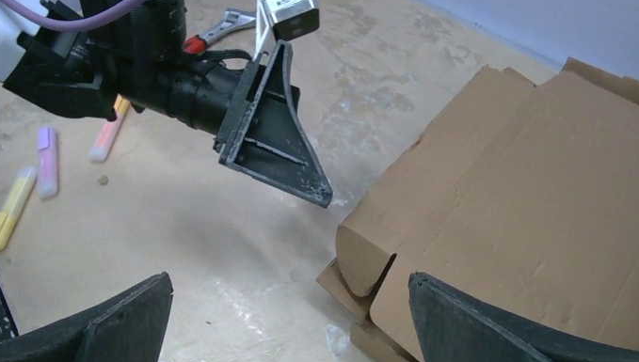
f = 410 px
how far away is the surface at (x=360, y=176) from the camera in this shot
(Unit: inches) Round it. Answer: Around 19 in
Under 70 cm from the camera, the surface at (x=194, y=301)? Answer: Yes
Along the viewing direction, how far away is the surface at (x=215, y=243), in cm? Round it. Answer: Around 45 cm
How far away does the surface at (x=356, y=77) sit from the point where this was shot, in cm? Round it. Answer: Around 58 cm
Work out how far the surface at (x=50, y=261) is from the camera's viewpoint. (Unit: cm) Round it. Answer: Around 45 cm
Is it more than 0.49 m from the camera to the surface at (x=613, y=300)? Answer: No
